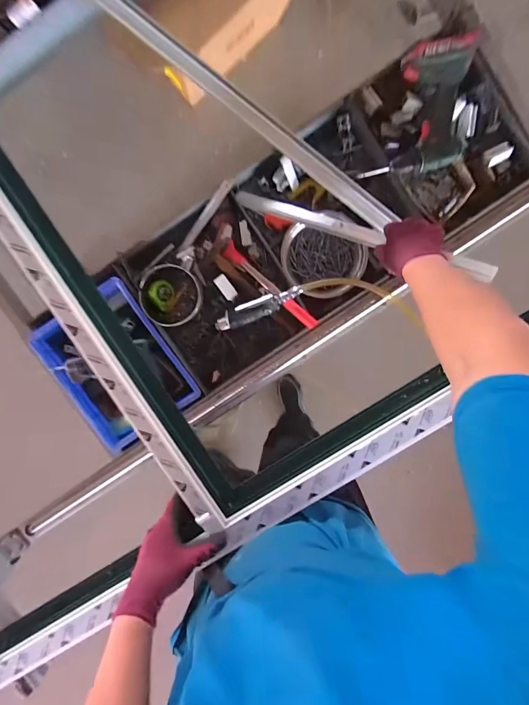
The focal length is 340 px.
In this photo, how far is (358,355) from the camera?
4.470 ft

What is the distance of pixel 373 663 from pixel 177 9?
63.29 inches

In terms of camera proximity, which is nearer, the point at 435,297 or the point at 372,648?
the point at 372,648

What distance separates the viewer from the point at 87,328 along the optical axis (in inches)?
19.88

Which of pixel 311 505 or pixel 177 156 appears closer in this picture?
pixel 311 505

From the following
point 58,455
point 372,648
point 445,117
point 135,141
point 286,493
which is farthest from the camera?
point 135,141

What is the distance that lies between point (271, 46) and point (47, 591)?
2033 millimetres

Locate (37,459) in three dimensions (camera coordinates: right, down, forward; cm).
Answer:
(-73.1, 34.6, 109.0)

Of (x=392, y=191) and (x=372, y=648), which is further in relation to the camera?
(x=392, y=191)

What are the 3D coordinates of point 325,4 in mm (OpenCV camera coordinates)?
(233, -1338, 1298)

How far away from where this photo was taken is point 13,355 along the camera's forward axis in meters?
1.006

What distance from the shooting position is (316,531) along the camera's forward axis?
0.510m

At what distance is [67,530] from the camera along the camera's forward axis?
832mm

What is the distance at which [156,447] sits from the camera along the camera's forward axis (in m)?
0.516

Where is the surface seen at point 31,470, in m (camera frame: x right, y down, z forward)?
(-0.740, 0.377, 1.075)

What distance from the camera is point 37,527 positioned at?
2.465 feet

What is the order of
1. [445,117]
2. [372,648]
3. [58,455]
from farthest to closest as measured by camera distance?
1. [58,455]
2. [445,117]
3. [372,648]

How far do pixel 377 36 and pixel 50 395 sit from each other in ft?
5.561

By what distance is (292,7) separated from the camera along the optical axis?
1.359 m

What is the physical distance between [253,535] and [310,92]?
164.1 centimetres

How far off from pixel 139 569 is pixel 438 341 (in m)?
0.503

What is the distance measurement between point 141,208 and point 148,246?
0.752 meters

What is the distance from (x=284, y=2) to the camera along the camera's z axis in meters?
1.211
